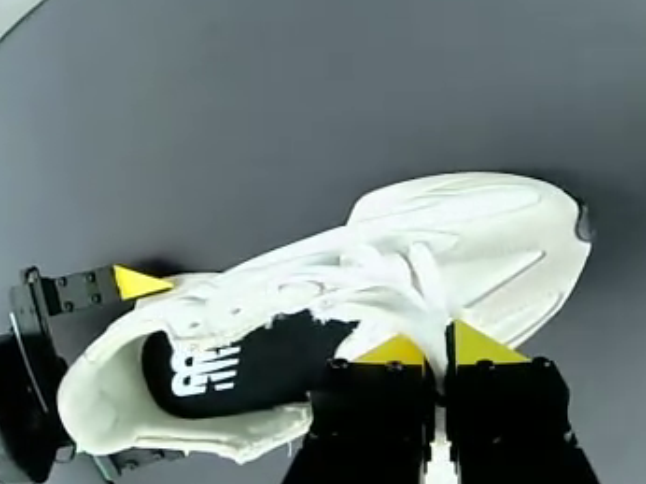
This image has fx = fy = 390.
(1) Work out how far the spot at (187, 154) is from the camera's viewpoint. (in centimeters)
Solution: 23.8
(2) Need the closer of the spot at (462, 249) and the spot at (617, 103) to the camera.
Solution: spot at (462, 249)
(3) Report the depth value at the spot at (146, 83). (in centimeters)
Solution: 23.6
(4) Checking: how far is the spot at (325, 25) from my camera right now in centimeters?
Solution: 20.9
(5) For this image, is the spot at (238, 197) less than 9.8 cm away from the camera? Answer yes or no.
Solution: No.
